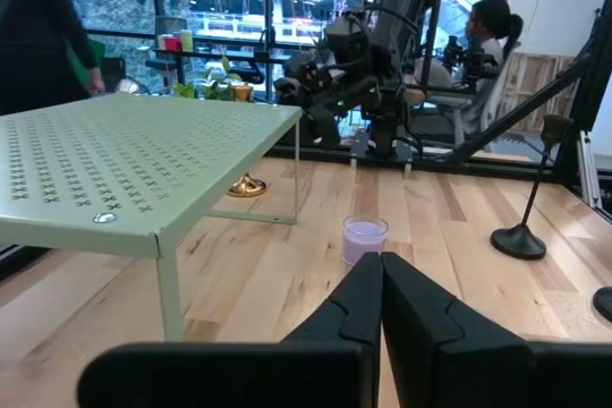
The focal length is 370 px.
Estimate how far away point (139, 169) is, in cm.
23.6
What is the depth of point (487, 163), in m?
0.788
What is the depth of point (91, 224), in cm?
16.6
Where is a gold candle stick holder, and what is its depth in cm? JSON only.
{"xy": [248, 187], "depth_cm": 62.9}
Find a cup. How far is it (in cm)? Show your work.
Position in the image: (364, 228)
Edge pixels: (343, 241), (384, 241)
Size in pixels = 384 - 343 = 41 px
Actual size ≈ 4.7 cm
Distance = focal length × actual size / size in pixels = 370 × 4.7 / 41 = 42.4 cm
